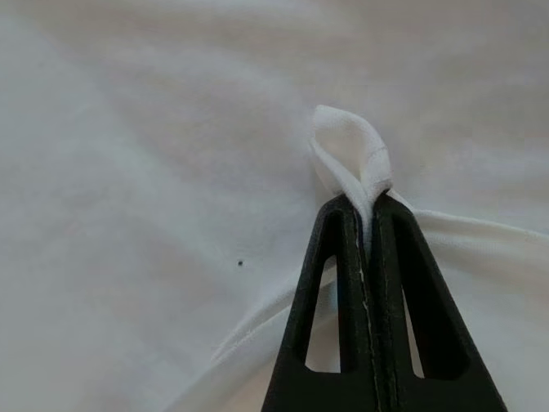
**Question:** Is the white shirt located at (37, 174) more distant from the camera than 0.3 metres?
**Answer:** no

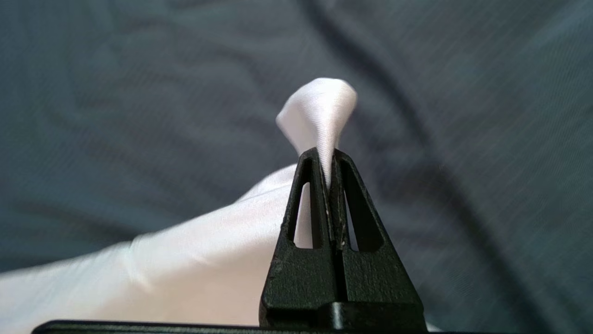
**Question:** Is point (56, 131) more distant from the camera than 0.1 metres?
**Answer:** yes

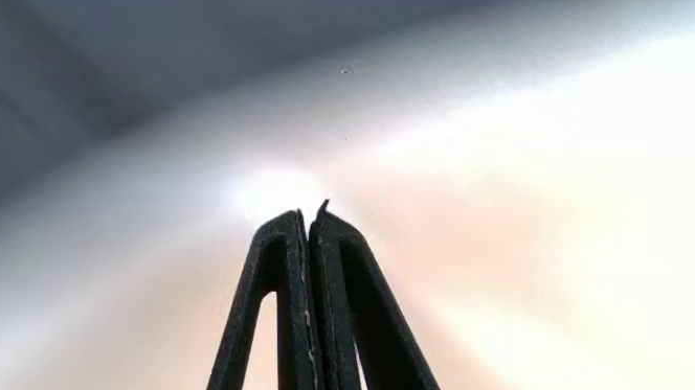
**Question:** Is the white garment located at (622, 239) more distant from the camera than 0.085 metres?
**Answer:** yes

